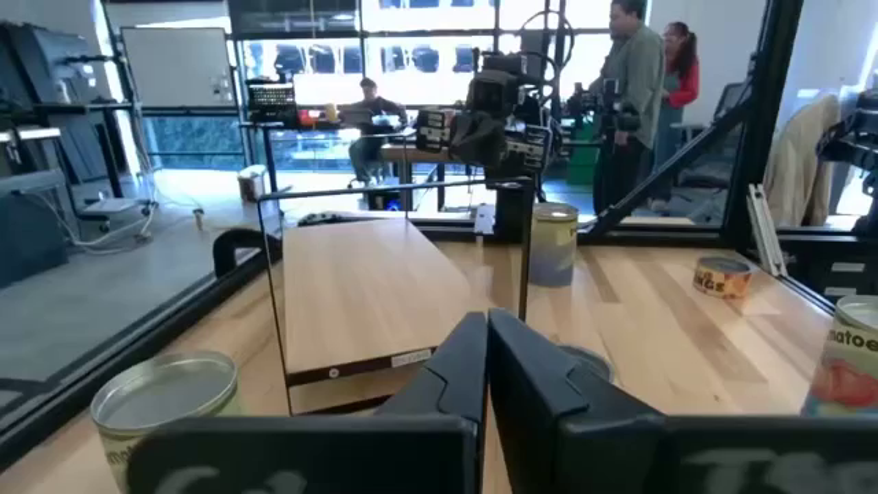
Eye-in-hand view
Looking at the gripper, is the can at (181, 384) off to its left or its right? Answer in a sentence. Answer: With the gripper as reference, the can at (181, 384) sits to the left.
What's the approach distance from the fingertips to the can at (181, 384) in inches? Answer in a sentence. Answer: The approach depth from the fingertips to the can at (181, 384) is about 4.3 inches.
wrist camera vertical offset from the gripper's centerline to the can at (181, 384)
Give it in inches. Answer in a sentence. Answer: The gripper's vertical error to the can at (181, 384), expressed in its own frame, is 3.9 inches down.
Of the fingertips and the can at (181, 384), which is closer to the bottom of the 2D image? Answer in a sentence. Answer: The can at (181, 384) is nearer the bottom of the 2D image than the fingertips.
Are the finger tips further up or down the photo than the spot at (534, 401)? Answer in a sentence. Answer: The finger tips are further up in the photo.
